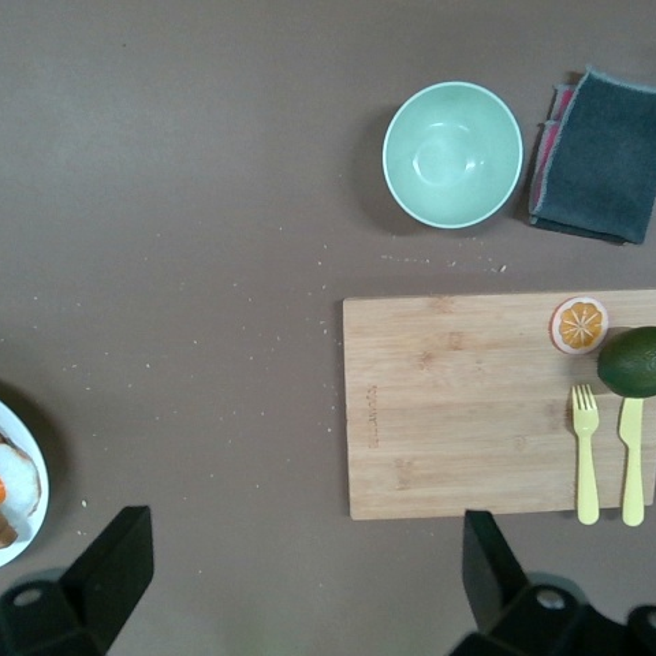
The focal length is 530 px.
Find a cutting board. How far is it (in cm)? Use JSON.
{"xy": [458, 381], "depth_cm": 53.0}
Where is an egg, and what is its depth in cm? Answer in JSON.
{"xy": [8, 470], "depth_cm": 52.2}
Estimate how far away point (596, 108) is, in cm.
46.7
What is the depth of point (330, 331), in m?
0.530
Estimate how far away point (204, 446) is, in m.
0.554
